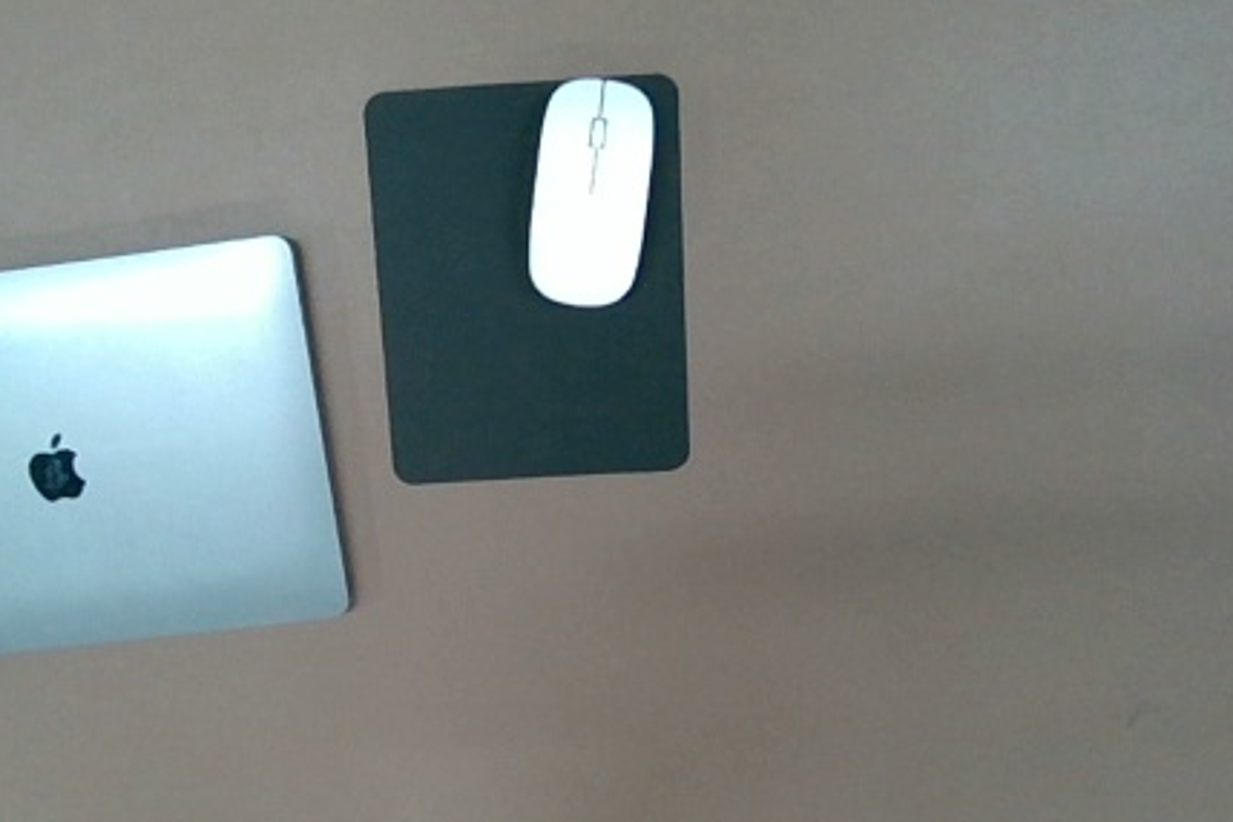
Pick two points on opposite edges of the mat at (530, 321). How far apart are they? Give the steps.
True size ≈ 20.6 cm
Endpoints: (520, 83), (537, 474)
Apparent size = √((537 − 520)² + (474 − 83)²) = 391 px
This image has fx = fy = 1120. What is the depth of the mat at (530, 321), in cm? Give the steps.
Distance from the camera = focal length × true size / apparent size = 1120 × 20.6 / 391 = 59.0 cm
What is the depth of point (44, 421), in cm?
61.3
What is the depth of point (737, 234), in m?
0.59
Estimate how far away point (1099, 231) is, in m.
0.59
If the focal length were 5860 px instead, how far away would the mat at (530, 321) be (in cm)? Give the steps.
Distance from the camera = focal length × true size / apparent size = 5860 × 20.6 / 391 = 308.7 cm
